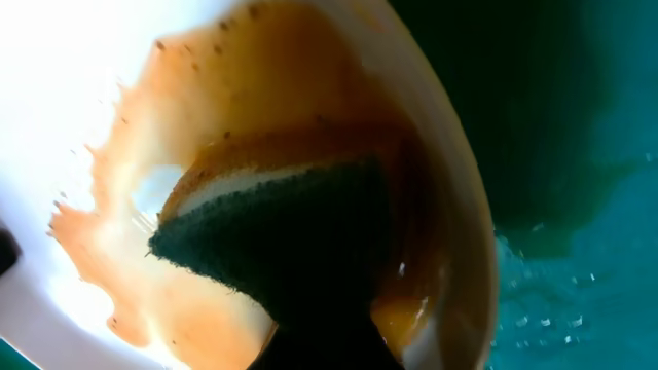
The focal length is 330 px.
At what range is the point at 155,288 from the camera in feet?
0.397

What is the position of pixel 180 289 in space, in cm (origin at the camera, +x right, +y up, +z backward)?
(-5.1, -3.7, -11.7)

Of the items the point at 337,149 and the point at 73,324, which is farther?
the point at 73,324

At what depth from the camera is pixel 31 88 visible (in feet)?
0.313

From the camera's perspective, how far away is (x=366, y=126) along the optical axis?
0.074 metres

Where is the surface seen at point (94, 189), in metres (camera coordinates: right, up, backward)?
(-0.075, -0.002, -0.107)

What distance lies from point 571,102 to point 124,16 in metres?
0.096

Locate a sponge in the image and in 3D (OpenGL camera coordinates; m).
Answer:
(278,242), at (-0.010, -0.012, -0.070)

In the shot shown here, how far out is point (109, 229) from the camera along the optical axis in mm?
113

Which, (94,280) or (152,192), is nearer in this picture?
(152,192)

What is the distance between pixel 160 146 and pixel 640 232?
0.115 meters

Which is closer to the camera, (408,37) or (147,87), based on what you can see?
(408,37)

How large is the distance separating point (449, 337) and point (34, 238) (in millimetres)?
154

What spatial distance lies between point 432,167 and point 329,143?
0.024 meters

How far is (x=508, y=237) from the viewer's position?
77mm

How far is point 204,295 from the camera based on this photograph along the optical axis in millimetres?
114

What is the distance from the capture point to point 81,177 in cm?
10.6

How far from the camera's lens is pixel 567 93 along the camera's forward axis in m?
0.061
